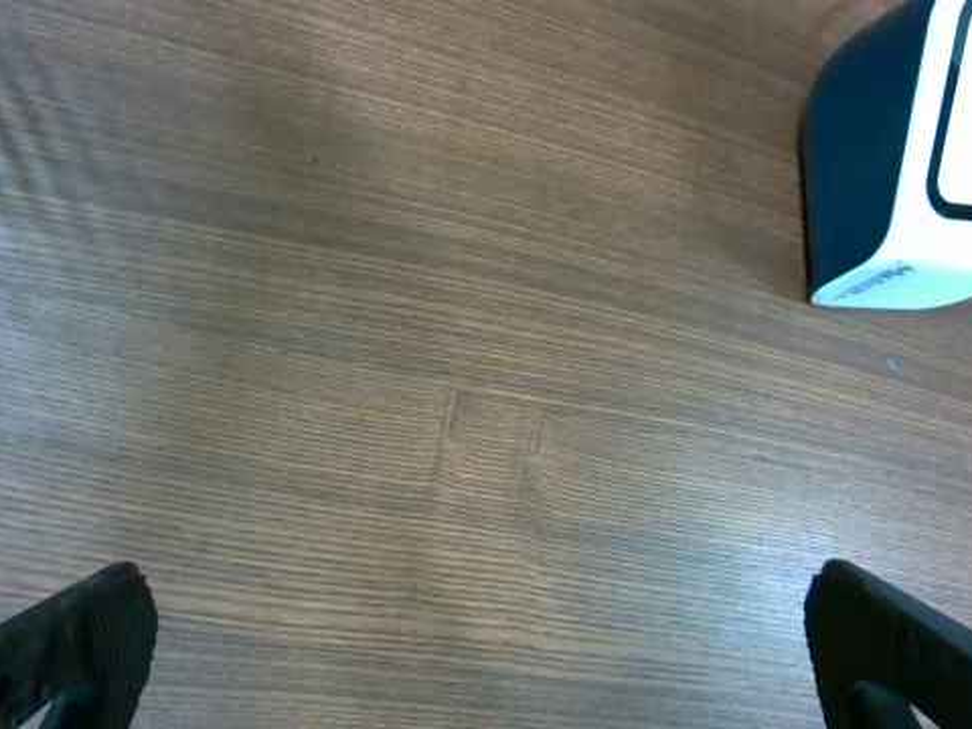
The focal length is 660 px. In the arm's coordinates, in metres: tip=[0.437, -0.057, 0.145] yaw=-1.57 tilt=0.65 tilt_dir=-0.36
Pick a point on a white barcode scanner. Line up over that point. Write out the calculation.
White barcode scanner: at (952, 98)
Where the gripper would land: (370, 516)
Error right in the image ≈ 0.204 m
Error up in the image ≈ 0.156 m
Image right, in the arm's axes = (cos(yaw), sin(yaw)) = (cos(-1.57), sin(-1.57)) = (0.001, -1.000)
Image up, in the arm's axes = (-sin(yaw), cos(yaw)) = (1.000, 0.001)
Move = error right × image right + error up × image up = 0.204 × (0.001, -1.000) + 0.156 × (1.000, 0.001) = (0.156, -0.204) m
Goal = tip + move = (0.437, -0.057) + (0.156, -0.204) = (0.593, -0.261) m
Length of the move = √(0.156² + (-0.204)²) = 0.257 m
Lined up before the move (within 0.02 m)? 0.257 ≥ 0.02, so no
